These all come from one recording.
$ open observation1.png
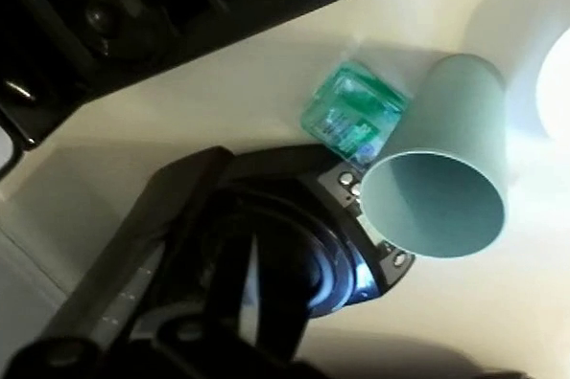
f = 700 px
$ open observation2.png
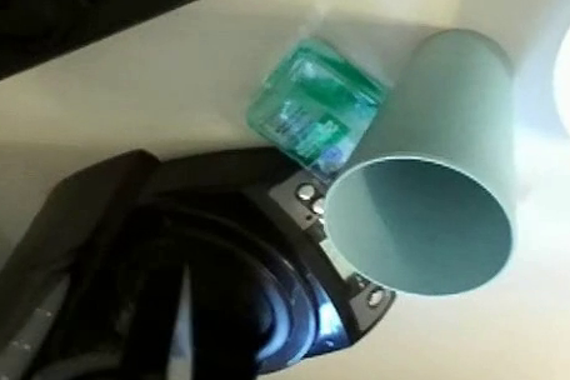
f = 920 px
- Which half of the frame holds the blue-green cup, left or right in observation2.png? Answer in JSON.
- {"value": "right"}
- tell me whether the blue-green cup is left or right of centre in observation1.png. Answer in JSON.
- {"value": "right"}
